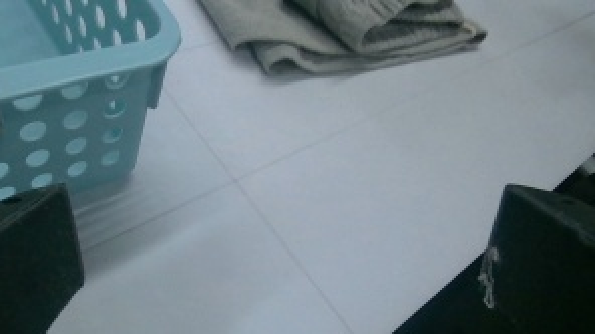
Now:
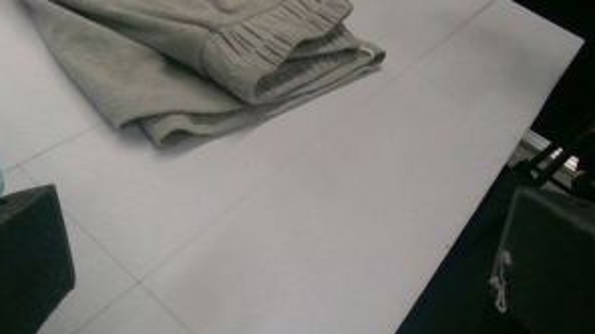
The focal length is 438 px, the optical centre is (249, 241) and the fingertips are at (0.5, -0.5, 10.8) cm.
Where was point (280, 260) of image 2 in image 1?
[358, 193]
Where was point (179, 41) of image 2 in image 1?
out of view
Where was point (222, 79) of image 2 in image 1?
[335, 23]
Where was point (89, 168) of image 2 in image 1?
[203, 76]
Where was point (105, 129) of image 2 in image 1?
[221, 47]
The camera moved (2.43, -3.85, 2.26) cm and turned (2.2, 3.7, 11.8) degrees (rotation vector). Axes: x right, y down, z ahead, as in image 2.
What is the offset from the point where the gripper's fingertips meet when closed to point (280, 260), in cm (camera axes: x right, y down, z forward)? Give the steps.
Same point in image 1: (358, 193)
Lens distortion: small
With the camera's turn undone = (358, 193) rotated by (-2.2, -3.7, -11.8) degrees = (318, 192)
Parallax in y = 192 - 260 = -68 px
Pixels from centre = 192 - 241 = -49 px
Depth = (focal length · move down - pixels from centre · move ahead) / parallax = (438 · (-3.85) - (-49) · 2.26) / (-68) = (-1686.3 - (-110.74)) / (-68) = -1575.56 / (-68) = 23.2 cm
Right of the camera = (x - centre x) · depth / focal length = (280 - 249) · 23.2 / 438 = 1.6 cm
Down from the camera = (y - centre y) · depth / focal length = (260 - 241) · 23.2 / 438 = 1.0 cm
From the fingertips = (right, down, depth) - fingertips = (1.6, 1.0, 23.2) - (0.5, -0.5, 10.8) = (1.1, 1.5, 12.4) cm
Between the fingers? no
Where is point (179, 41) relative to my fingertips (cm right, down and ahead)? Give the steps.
Same point in image 1: out of view, so can't triangulate
Estimated depth ≈ 26.6 cm
Right of the camera ≈ -4.3 cm
Down from the camera ≈ -12.3 cm
From the fingertips = (right, down, depth) - fingertips = (-4.3, -12.3, 26.6) - (0.5, -0.5, 10.8) = (-4.8, -11.8, 15.8) cm
Between the fingers? no
